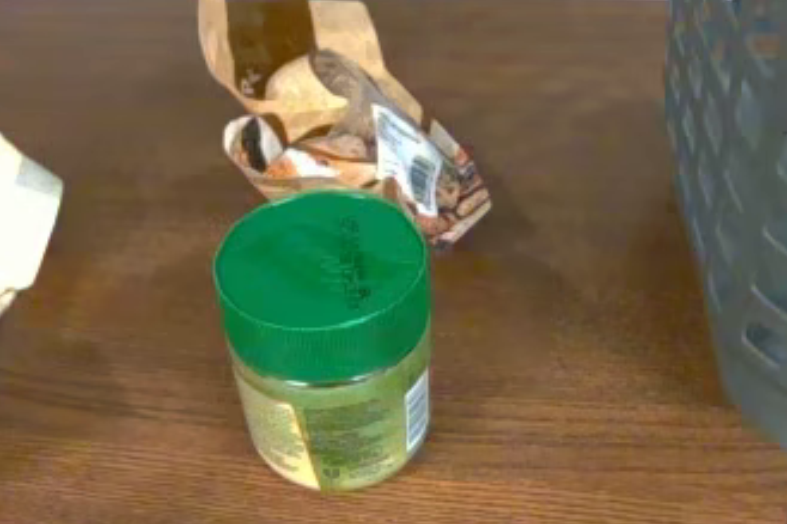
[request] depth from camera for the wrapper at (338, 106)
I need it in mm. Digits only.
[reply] 383
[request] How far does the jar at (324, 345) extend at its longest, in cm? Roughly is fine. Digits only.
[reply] 10
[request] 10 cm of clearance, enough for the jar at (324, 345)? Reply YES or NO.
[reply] YES
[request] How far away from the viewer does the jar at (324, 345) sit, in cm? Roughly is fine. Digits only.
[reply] 22
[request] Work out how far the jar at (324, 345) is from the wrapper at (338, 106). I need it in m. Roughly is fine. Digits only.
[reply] 0.19
